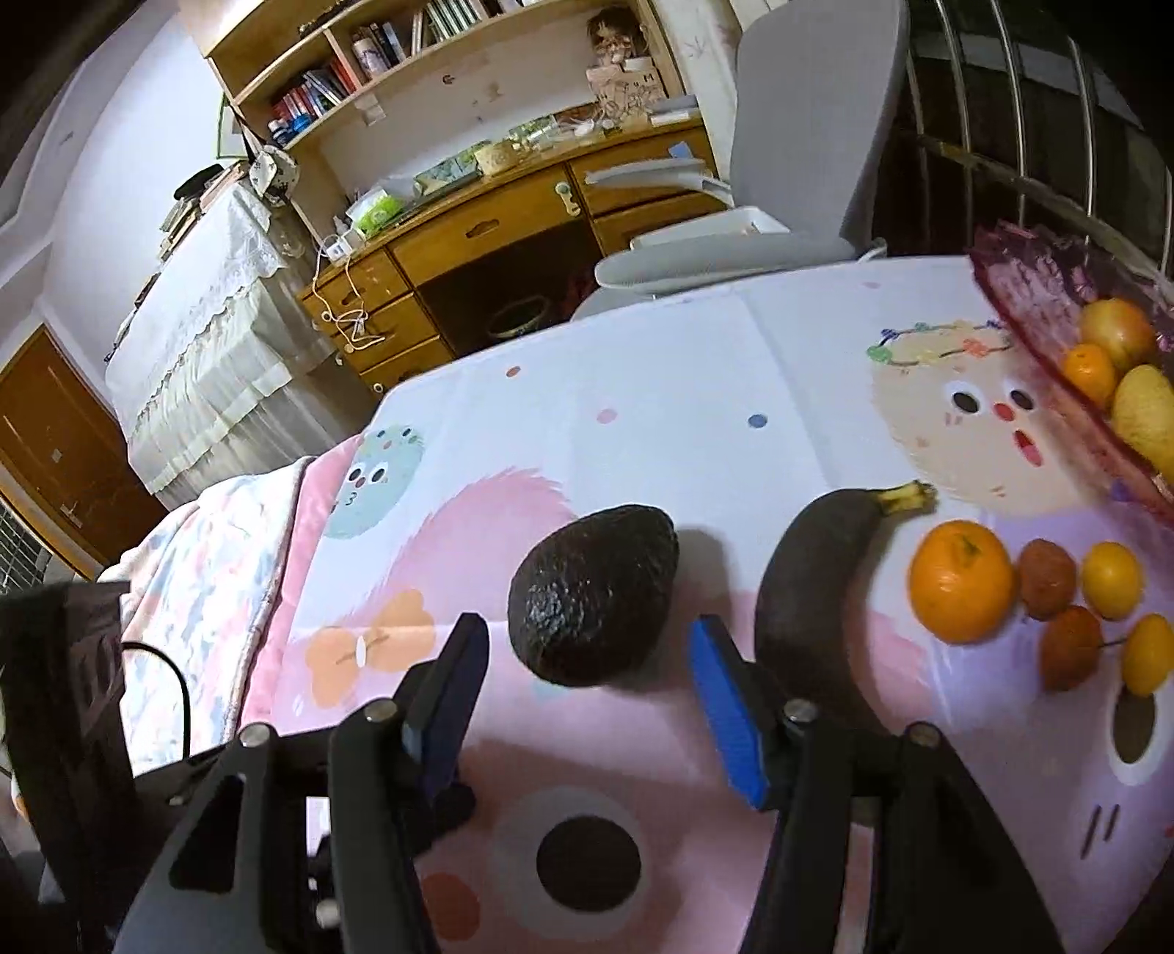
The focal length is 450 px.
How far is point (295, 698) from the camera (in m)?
0.224
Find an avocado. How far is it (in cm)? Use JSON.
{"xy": [595, 594], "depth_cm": 14.3}
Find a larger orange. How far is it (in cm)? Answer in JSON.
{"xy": [963, 581], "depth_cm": 10.9}
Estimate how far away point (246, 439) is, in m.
1.260
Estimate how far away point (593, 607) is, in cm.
14.1
